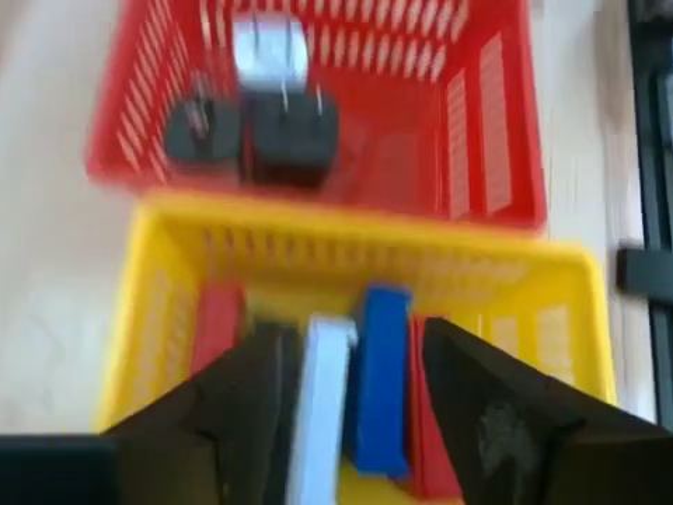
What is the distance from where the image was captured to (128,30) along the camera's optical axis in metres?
0.151

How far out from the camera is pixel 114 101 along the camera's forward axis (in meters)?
0.144

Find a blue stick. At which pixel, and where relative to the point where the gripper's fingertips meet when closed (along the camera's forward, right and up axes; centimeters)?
(382, 382), offset (3.8, 1.0, -2.2)

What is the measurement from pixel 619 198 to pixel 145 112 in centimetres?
23.1

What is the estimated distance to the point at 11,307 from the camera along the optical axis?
17.1cm

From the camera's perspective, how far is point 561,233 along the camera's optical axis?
0.746ft

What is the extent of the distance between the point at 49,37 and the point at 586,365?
263mm

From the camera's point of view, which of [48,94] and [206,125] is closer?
[206,125]

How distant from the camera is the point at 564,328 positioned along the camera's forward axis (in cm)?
15.9

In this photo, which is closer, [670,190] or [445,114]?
[445,114]

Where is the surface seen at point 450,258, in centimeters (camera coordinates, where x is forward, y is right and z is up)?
(15.7, 3.9, -0.2)

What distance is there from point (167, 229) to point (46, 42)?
0.457 ft

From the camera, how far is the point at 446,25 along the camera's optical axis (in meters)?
0.205

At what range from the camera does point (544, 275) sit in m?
0.164

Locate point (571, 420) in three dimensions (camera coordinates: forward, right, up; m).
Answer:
(0.062, 0.031, -0.023)

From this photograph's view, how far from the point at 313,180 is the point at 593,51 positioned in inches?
7.94

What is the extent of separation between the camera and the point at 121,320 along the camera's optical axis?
0.123 metres

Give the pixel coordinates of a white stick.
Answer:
(316, 407)

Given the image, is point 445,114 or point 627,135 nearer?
point 445,114
